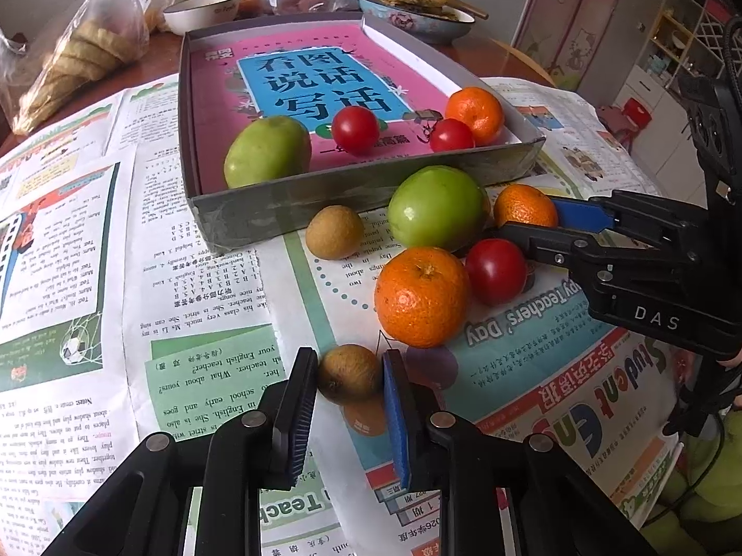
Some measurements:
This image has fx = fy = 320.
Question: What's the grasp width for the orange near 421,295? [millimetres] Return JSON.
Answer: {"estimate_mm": 36}

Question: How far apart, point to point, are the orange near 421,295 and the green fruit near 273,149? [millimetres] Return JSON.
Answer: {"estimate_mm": 86}

